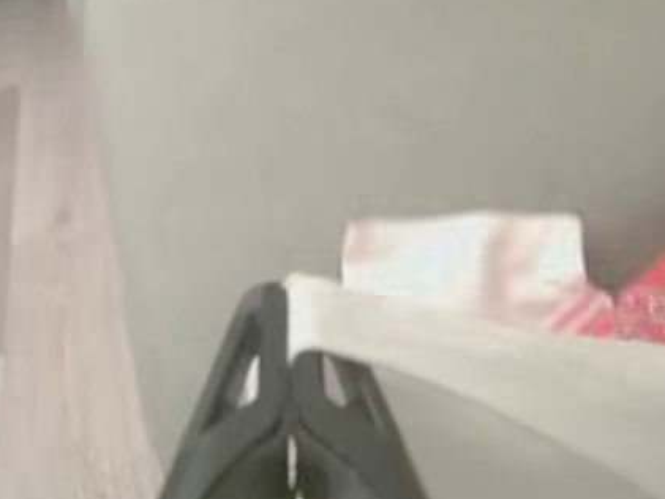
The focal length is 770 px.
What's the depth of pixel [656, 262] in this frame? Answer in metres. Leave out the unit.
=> 0.389
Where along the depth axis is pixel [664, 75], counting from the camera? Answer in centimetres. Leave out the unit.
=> 49.5
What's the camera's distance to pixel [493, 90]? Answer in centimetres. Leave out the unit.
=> 51.9
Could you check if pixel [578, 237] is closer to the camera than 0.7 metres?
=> yes
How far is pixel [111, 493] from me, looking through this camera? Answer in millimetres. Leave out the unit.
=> 816
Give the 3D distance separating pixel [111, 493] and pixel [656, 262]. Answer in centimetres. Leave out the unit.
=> 63.6
